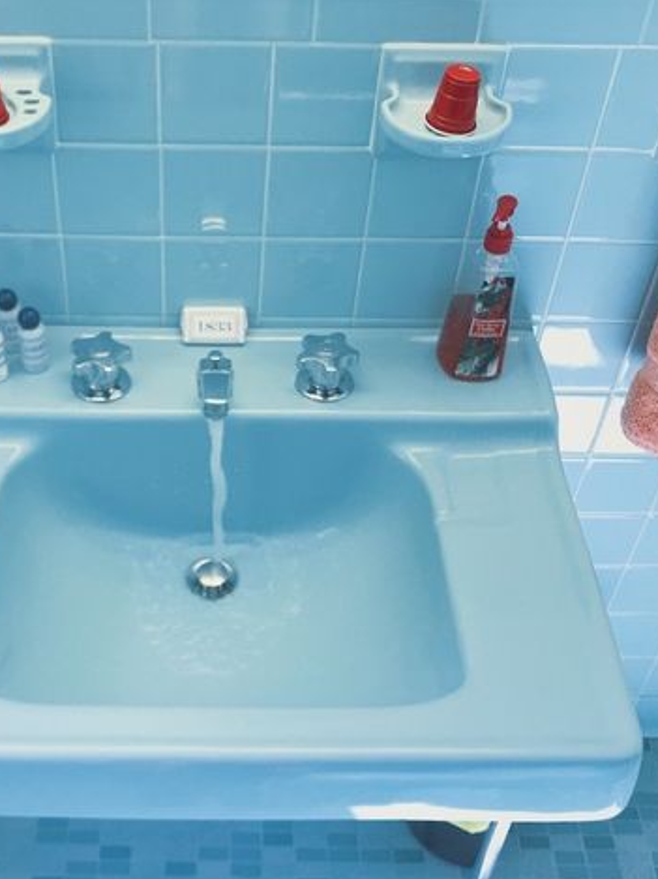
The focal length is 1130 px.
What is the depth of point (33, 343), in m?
1.257
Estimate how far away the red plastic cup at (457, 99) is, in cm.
103.3
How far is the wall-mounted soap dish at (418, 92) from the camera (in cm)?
107.1
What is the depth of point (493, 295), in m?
1.243
